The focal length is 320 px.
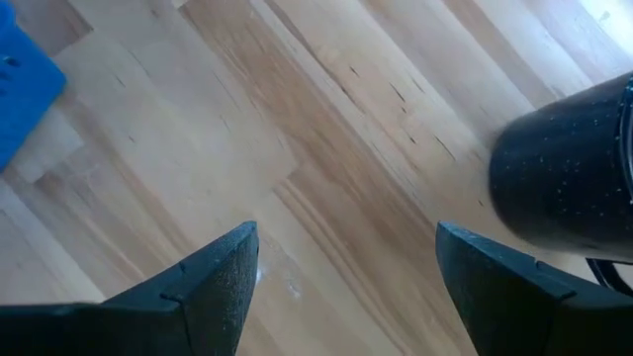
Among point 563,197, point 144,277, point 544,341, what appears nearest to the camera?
point 544,341

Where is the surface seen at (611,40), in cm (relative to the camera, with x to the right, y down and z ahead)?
(19.8, -9.6, 21.9)

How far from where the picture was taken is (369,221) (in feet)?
0.63

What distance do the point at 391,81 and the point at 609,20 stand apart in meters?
0.16

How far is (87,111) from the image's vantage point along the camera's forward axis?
182 mm

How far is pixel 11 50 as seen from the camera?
0.14 metres

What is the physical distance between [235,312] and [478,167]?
17.3 cm

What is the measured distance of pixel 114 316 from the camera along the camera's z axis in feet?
0.14

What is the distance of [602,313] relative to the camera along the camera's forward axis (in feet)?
0.17

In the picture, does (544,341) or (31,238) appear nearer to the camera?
(544,341)

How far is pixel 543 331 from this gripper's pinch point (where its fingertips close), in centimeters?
5.8

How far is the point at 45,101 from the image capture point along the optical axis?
17.4 cm

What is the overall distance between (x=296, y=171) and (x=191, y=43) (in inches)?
3.93

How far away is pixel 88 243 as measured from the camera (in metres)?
0.18

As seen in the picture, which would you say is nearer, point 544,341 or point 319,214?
point 544,341

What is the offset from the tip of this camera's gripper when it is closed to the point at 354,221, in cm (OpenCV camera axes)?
(0.8, 0.6, 8.2)

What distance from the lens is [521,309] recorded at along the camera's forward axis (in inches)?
2.69

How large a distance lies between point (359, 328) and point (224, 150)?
13.0 centimetres

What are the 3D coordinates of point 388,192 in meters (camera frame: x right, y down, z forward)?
(0.039, 0.007, 0.194)

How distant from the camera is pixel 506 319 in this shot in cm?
7.3

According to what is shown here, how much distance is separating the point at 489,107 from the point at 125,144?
8.77 inches

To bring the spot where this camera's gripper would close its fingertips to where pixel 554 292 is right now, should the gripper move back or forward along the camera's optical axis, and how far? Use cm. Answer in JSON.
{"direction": "back", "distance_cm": 4.7}

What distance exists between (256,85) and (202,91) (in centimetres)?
3.2

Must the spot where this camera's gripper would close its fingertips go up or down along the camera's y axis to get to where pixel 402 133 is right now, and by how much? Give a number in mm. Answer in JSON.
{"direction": "up", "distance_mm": 47}

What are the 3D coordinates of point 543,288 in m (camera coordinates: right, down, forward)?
(0.044, 0.022, 0.063)

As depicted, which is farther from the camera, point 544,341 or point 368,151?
point 368,151

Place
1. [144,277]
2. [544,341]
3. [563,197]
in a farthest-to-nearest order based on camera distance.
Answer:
[144,277] → [563,197] → [544,341]
